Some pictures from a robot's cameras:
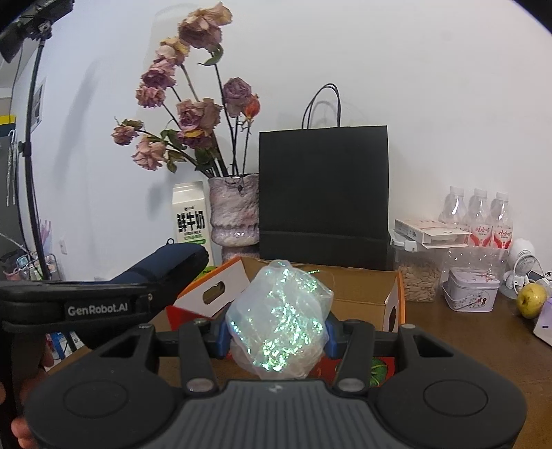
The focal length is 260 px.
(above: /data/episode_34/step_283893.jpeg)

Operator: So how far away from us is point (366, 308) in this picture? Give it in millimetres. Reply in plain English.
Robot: Looks like 436 mm.
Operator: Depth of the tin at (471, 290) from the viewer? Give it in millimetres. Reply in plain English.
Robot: Estimated at 367 mm.
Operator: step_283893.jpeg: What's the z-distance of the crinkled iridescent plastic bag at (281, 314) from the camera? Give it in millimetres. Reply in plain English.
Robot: The depth is 104 mm.
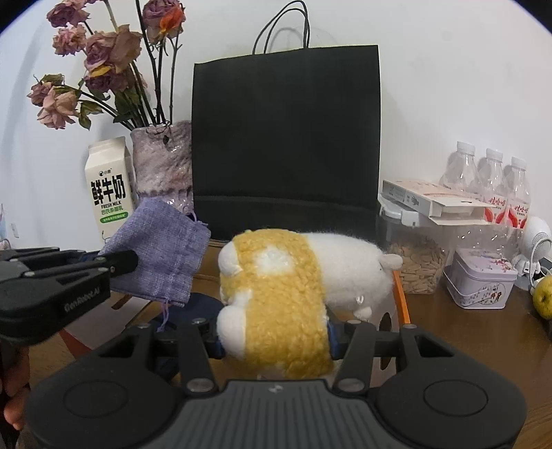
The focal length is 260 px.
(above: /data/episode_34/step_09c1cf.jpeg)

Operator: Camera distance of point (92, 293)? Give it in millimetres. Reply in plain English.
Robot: Its depth is about 118 mm.
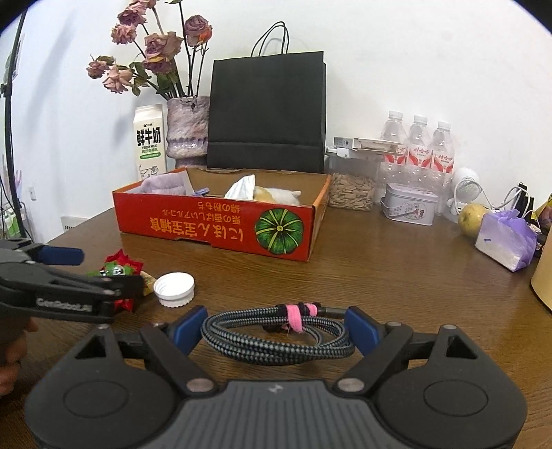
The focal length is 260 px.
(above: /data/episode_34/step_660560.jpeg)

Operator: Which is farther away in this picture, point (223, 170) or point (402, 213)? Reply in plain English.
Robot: It's point (223, 170).
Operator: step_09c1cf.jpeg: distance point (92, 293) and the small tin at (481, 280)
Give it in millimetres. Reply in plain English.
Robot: ~411 mm
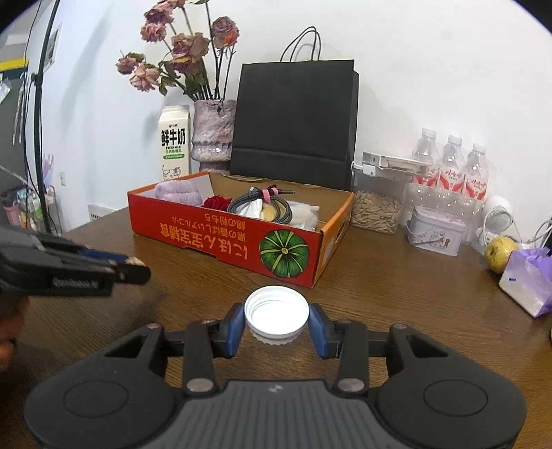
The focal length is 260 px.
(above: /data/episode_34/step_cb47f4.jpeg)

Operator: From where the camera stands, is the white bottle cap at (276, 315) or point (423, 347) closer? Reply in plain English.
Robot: Point (423, 347) is closest.
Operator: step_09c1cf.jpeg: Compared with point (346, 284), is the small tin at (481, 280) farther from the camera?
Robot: Yes.
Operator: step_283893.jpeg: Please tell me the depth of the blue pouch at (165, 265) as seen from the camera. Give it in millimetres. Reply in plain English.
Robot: That's 189 mm.
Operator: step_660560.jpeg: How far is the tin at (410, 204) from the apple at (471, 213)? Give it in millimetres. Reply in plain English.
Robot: I get 128 mm.
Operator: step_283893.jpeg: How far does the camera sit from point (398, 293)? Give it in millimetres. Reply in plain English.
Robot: I'd say 354 mm.
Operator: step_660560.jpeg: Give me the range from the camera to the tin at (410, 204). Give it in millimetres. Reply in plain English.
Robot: Estimated at 443 mm.
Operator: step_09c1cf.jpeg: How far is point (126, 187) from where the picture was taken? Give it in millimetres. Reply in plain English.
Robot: 341 mm or so.
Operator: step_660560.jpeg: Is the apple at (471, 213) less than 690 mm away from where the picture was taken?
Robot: Yes.
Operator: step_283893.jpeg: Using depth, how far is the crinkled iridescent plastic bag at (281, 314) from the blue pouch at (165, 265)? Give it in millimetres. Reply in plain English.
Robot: The distance is about 125 mm.
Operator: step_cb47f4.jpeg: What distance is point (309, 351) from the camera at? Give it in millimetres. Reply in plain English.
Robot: I'd say 203 mm.
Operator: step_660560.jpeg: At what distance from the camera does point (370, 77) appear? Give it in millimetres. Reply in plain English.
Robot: 466 mm.
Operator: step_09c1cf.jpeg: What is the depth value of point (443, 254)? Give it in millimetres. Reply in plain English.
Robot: I'd say 301 mm.
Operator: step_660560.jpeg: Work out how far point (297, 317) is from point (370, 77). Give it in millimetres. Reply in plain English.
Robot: ~576 mm
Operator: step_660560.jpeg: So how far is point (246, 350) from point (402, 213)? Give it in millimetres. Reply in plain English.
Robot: About 442 mm apart.
